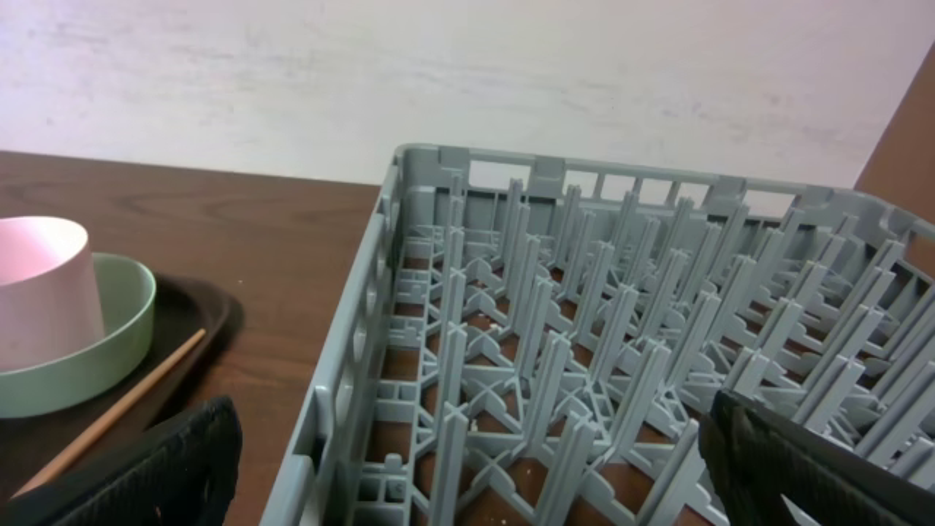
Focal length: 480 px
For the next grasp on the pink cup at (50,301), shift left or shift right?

left

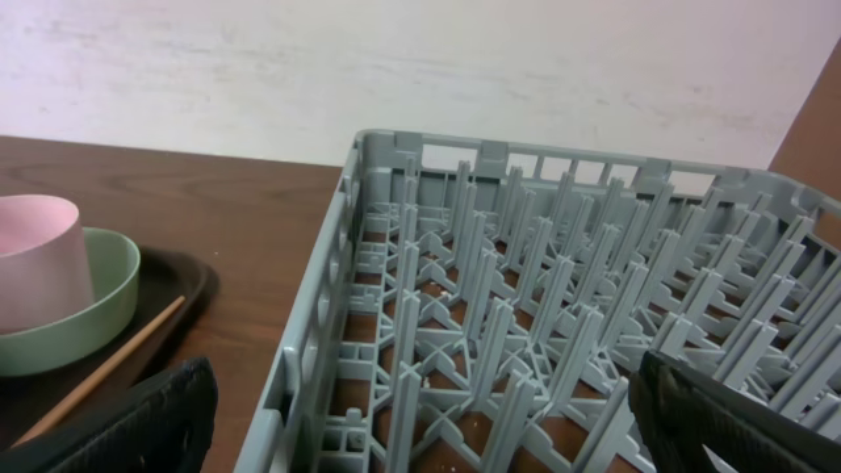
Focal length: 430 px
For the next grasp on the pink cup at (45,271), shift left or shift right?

left

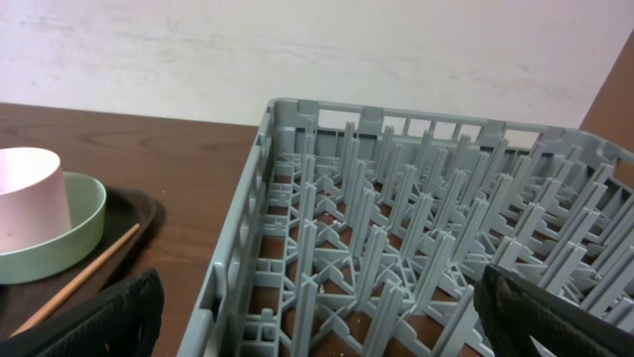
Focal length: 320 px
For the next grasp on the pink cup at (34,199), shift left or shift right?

left

